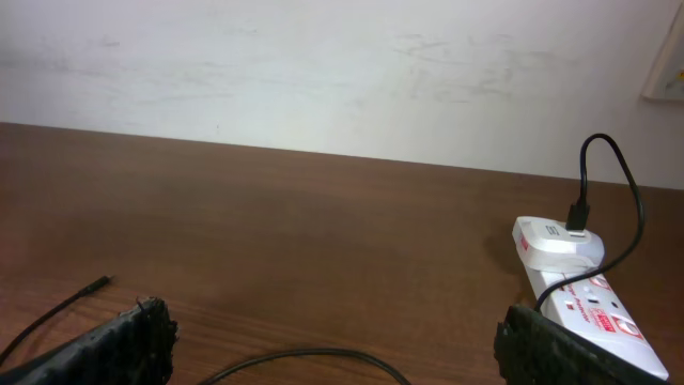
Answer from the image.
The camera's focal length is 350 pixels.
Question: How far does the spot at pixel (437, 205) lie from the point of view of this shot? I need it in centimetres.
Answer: 49.6

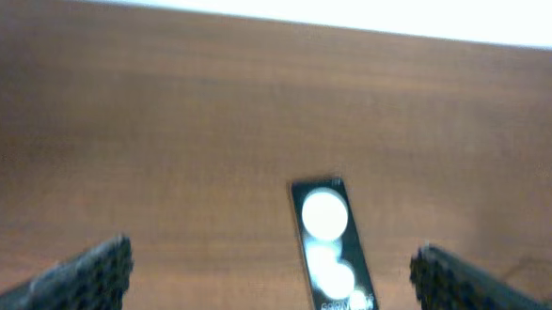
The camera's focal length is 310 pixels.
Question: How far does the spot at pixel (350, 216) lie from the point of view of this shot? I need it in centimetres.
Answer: 37.7

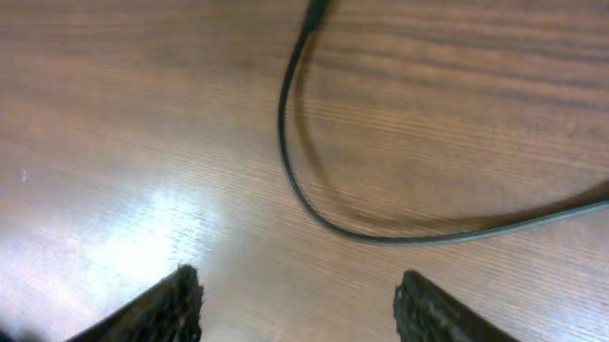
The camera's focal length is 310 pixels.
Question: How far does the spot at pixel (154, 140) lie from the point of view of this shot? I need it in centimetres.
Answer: 23.4

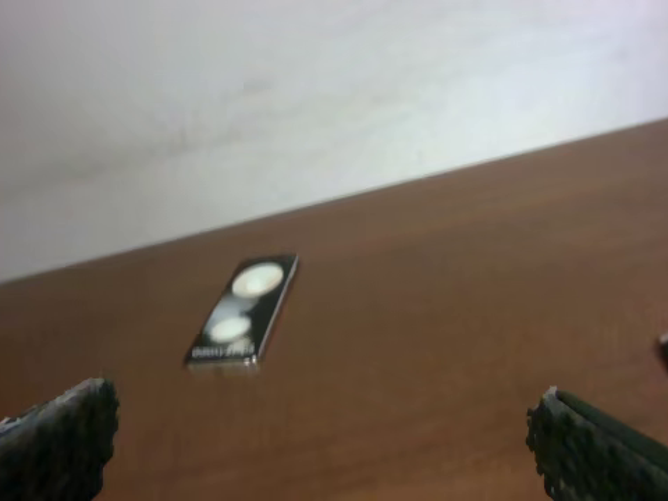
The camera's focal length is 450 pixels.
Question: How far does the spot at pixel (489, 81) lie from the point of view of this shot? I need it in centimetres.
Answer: 56.8

